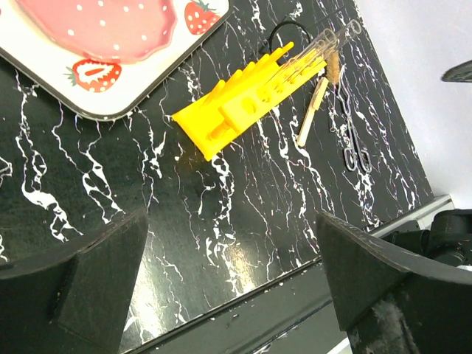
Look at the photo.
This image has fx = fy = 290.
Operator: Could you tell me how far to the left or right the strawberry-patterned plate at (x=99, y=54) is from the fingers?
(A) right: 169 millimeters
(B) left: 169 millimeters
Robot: (B)
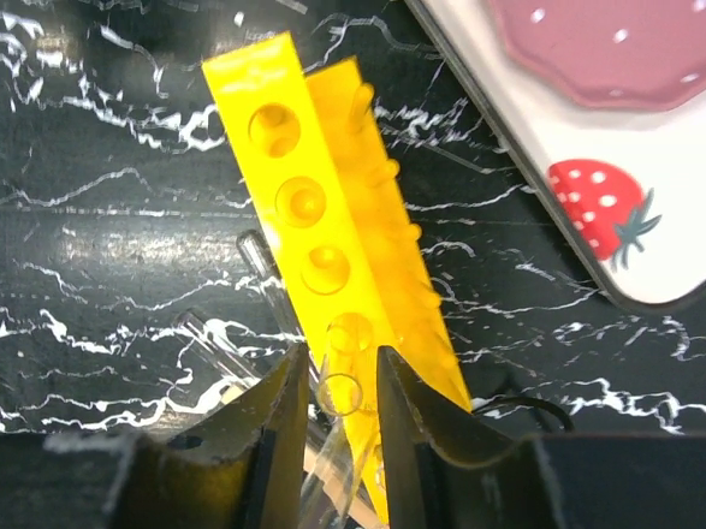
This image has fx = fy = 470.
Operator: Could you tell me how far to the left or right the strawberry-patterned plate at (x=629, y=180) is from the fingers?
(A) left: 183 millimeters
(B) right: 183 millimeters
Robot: (B)
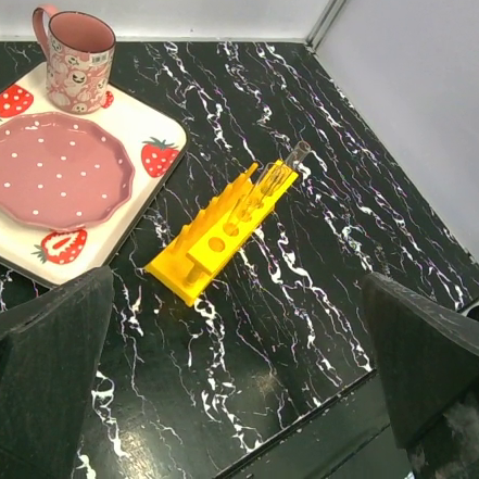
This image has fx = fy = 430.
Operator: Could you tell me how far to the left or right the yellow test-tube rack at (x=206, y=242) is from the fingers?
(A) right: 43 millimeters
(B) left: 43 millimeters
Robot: (B)
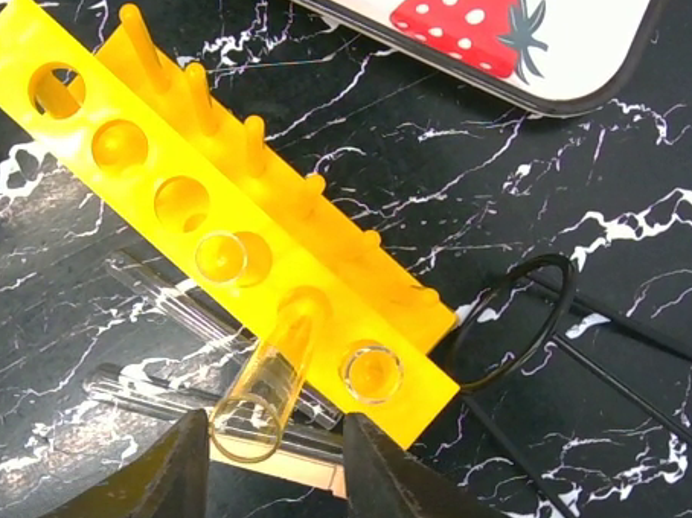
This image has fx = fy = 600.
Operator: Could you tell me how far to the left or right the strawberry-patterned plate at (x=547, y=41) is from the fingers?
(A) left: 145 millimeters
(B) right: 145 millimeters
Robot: (B)
